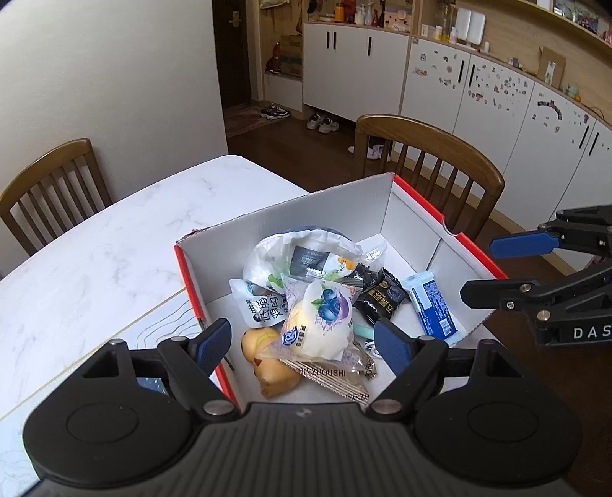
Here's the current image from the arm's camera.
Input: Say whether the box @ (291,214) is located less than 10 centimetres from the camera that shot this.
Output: no
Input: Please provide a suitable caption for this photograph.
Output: A robotic gripper is positioned near a box of assorted packaged items in a home.
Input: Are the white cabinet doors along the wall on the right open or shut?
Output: The white cabinet doors are shut.
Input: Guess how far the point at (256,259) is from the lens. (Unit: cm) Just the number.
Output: 30.0
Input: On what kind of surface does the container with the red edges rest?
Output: A white, marble-patterned tabletop
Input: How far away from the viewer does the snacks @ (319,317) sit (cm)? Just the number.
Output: 22.1
